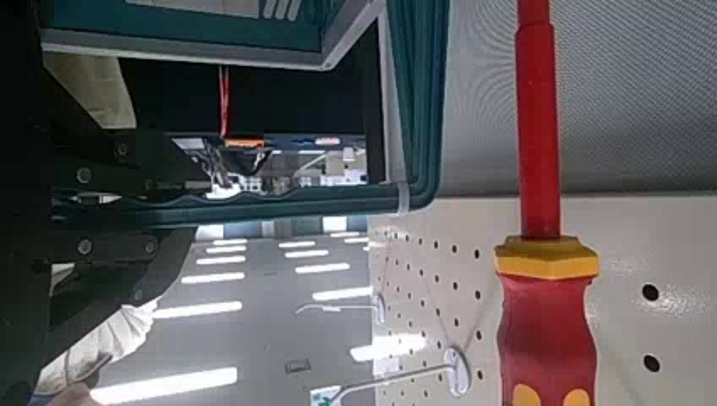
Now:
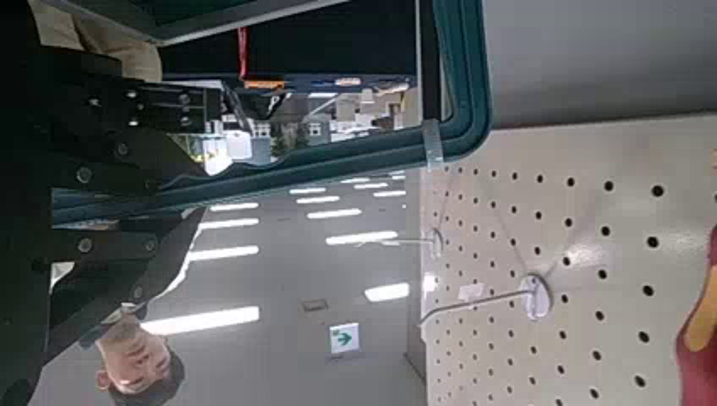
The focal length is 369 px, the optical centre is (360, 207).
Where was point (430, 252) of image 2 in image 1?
[375, 318]
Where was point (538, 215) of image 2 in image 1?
[455, 286]
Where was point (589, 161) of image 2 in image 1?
[488, 234]
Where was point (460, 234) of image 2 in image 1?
[398, 300]
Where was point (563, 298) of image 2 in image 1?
[479, 374]
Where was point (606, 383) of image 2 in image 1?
out of view
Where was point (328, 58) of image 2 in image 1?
[308, 119]
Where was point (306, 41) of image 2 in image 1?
[287, 103]
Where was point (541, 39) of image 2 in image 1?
[455, 115]
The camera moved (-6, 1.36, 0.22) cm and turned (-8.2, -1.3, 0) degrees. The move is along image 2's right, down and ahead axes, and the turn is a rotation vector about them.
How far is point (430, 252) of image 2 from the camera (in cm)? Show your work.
Same point in image 1: (375, 318)
Lens distortion: small
Without the rotation = (375, 318) rotated by (8.2, 1.3, 0) degrees = (383, 263)
Disparity in x = 383 - 430 = -47 px
Pixels from centre = 383 - 360 = 23 px
Depth = (focal length × move right - pixels from centre × move ahead) / disparity = (369 × (-6) - 23 × 0.22) / (-47) = (-2214 - 5.06) / (-47) = -2219.06 / (-47) = 47.2 cm
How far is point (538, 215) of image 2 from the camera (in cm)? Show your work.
Same point in image 1: (455, 286)
Lens distortion: small
Without the rotation = (455, 286) rotated by (8.2, 1.3, 0) degrees = (462, 232)
Disparity in x = 462 - 538 = -76 px
Pixels from centre = 462 - 360 = 102 px
Depth = (focal length × move right - pixels from centre × move ahead) / disparity = (369 × (-6) - 102 × 0.22) / (-76) = (-2214 - 22.44) / (-76) = -2236.44 / (-76) = 29.4 cm
